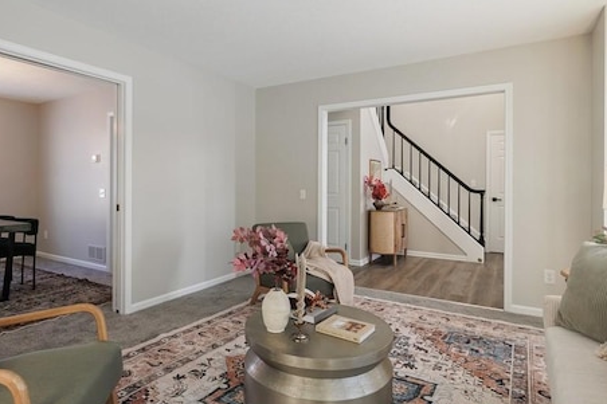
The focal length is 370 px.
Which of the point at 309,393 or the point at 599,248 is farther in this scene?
the point at 599,248

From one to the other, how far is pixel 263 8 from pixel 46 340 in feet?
9.92

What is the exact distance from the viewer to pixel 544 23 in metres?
3.07

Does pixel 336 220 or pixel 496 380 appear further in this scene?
pixel 336 220

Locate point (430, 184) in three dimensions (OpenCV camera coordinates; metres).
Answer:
(2.38, -0.34, 7.16)

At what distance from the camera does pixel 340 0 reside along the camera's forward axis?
2.65 meters

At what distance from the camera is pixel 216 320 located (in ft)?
10.8

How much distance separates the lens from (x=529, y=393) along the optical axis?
219 centimetres

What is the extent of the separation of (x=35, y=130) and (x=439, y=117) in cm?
715

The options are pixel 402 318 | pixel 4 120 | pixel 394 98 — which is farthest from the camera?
pixel 4 120

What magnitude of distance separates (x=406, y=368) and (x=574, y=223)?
216 cm

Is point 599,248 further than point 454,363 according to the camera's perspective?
No

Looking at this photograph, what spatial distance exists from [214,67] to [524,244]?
3.69 m

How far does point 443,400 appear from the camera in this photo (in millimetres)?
2110

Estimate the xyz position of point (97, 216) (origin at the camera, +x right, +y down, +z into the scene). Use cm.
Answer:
(-303, 21, 536)

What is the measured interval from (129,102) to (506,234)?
3.79m

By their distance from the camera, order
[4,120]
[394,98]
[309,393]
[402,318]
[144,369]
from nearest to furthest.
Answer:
[309,393]
[144,369]
[402,318]
[394,98]
[4,120]

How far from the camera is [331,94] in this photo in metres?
4.54

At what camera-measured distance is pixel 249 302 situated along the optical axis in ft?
12.2

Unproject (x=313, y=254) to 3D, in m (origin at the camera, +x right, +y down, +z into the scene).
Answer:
(0.09, 0.51, 3.73)

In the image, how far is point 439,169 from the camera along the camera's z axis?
7.10m

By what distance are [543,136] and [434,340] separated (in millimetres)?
2113

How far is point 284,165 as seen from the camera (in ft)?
16.1
